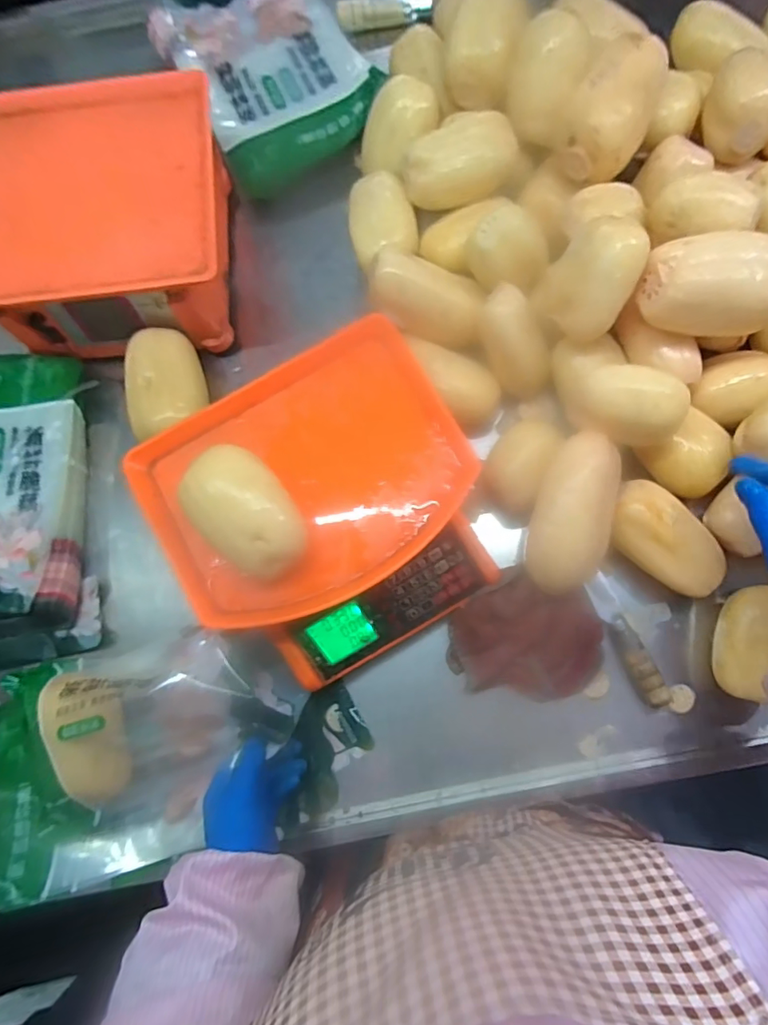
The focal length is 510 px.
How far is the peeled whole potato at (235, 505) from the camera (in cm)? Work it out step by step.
Opposite edges: (197, 457), (291, 570)
Actual size ≈ 12.9 cm
Size in the image = sqrt((291 - 197)^2 + (570 - 457)^2) = 147 px
Distance from the camera = focal length * actual size / size in the image = 510 * 12.9 / 147 = 44.8 cm
